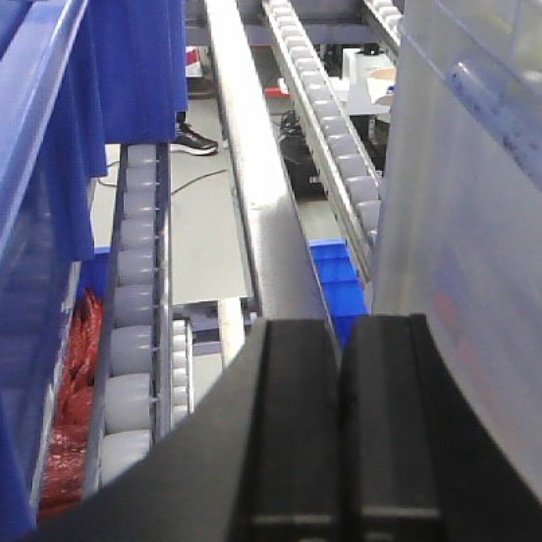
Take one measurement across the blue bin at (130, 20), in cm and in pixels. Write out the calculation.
Physical size ≈ 6.6 cm
Edges: (94, 21), (183, 20)
Size in pixels = √((183 - 94)² + (21 - 20)²) = 89 px
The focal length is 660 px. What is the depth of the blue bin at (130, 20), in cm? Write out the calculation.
Depth = focal length × physical size / size in pixels = 660 × 6.6 / 89 = 48.9 cm
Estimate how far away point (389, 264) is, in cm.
35.2
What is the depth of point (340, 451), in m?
0.084
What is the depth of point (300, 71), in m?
0.754
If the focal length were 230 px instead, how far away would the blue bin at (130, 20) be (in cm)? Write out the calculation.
Depth = focal length × physical size / size in pixels = 230 × 6.6 / 89 = 17.1 cm
